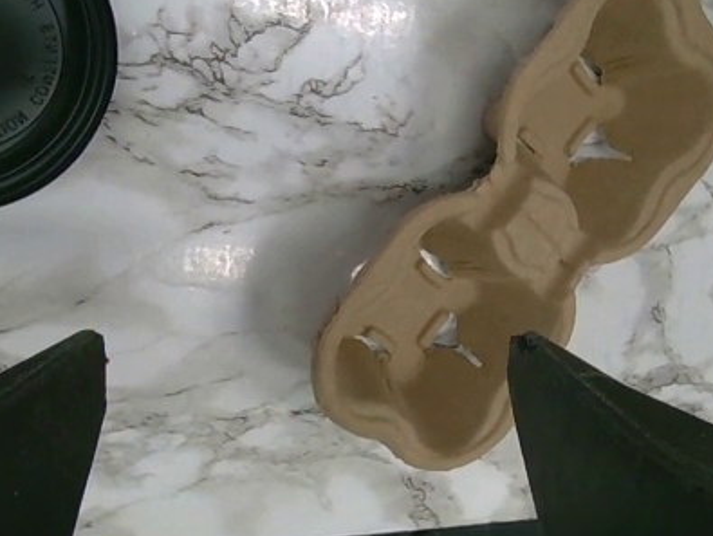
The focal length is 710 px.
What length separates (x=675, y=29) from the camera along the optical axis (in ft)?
0.902

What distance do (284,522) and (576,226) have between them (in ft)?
0.602

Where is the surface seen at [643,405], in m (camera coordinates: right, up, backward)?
(0.041, -0.020, -0.102)

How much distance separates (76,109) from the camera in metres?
0.210

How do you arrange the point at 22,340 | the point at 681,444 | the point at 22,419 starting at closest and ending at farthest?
the point at 681,444 → the point at 22,419 → the point at 22,340

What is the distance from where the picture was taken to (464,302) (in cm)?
32.3

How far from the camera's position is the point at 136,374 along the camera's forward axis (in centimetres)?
27.0

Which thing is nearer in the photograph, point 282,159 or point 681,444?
point 681,444

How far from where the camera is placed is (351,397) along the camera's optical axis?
0.866 ft

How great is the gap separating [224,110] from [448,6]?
0.326 feet

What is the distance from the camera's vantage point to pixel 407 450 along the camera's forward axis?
0.922 feet

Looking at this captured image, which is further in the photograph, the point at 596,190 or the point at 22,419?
the point at 596,190

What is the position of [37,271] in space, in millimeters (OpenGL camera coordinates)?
(-112, -1, -243)

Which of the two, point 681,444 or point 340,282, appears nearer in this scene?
point 681,444

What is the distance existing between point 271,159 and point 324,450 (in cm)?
13.5

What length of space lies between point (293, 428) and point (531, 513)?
16.3cm

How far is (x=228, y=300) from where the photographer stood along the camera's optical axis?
277mm

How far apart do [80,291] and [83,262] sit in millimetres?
11

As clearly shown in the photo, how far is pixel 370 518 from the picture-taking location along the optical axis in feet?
1.128

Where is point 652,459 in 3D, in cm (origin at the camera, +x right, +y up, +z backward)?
(3.5, -2.2, -8.4)

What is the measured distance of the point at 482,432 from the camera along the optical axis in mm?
297

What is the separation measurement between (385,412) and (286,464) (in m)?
0.066

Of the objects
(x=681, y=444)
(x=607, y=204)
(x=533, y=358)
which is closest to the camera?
(x=681, y=444)
